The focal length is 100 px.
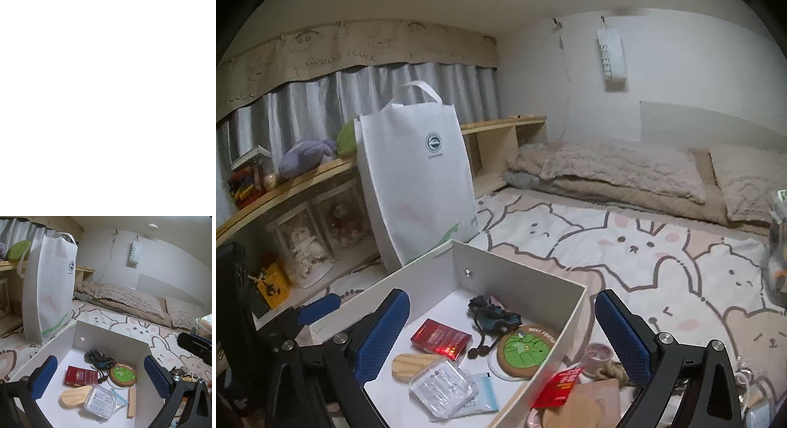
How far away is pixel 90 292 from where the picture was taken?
2.912 ft

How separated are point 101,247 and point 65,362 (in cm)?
132.7

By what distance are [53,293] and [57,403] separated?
12.83 inches

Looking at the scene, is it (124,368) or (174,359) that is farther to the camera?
(174,359)

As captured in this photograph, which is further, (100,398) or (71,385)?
(71,385)

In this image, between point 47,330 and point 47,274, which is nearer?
point 47,274

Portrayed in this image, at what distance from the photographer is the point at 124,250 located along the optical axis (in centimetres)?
103.5

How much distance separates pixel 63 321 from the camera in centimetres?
41.0

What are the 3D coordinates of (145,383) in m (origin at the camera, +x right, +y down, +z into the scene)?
(0.111, 0.166, 0.232)

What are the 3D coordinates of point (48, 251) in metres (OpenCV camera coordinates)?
(-0.165, -0.211, 0.218)

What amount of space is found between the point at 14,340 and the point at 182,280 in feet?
5.431

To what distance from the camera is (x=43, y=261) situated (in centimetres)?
22.2

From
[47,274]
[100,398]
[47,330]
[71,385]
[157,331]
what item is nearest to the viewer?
[100,398]

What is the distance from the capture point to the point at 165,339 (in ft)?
1.975

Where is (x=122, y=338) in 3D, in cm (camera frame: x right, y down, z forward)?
(5.3, 5.2, 33.4)

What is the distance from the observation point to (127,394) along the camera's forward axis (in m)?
0.244

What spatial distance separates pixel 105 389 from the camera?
0.714 ft

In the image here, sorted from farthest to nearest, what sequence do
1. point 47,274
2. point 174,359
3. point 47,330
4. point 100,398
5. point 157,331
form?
1. point 157,331
2. point 174,359
3. point 47,330
4. point 47,274
5. point 100,398

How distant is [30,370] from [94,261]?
133.9 centimetres

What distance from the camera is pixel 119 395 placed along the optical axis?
0.773ft

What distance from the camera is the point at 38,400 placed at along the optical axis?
15.2 centimetres

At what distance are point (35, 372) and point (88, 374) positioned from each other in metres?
0.216

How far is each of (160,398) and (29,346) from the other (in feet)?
1.353
